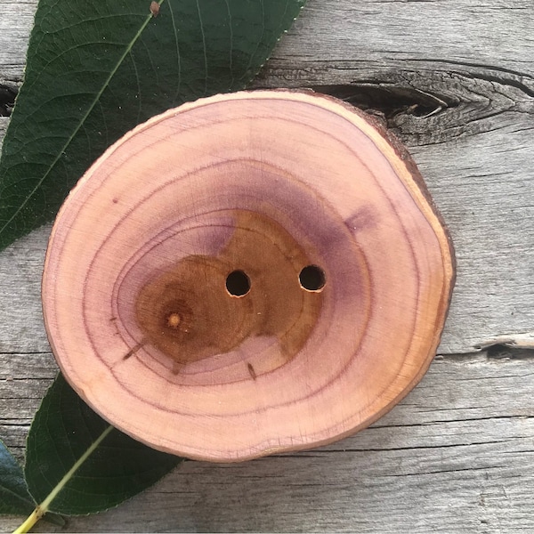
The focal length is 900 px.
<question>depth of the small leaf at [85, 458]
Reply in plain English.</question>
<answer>The depth is 4.3 inches.</answer>
